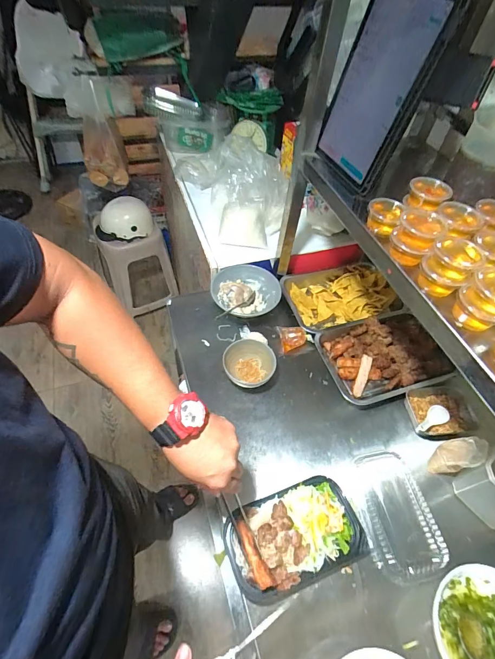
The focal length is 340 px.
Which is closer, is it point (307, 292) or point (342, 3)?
point (342, 3)

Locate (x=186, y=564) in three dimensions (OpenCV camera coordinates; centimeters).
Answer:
(-22.9, 88.3, 128.2)

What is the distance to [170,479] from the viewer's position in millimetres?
1413

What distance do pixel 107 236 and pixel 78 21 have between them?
74.7 centimetres

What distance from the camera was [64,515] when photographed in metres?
0.309

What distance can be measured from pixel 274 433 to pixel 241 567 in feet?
0.800

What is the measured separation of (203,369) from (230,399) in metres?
0.106

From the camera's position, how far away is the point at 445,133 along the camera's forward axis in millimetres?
728

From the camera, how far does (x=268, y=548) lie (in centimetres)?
54.4

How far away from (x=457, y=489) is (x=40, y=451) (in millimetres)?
715

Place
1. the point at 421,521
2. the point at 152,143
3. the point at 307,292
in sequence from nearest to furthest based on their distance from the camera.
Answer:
the point at 421,521 < the point at 307,292 < the point at 152,143

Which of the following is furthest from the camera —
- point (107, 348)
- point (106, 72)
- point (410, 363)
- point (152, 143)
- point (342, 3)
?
point (152, 143)

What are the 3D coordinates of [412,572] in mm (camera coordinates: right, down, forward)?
(281, 414, 581)

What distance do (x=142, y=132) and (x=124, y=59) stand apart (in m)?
0.631

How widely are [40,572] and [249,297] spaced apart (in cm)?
66.8

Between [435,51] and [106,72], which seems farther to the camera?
[106,72]

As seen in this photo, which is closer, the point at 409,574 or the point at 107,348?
the point at 107,348

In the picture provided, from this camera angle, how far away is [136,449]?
4.913 feet

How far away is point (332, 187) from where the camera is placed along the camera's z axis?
24.47 inches

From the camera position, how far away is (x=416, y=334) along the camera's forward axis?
85.5 centimetres

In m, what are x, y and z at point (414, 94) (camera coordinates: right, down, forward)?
(0.236, -0.332, 0.483)

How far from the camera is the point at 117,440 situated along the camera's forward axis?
1509 mm

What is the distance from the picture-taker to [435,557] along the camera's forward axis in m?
0.603
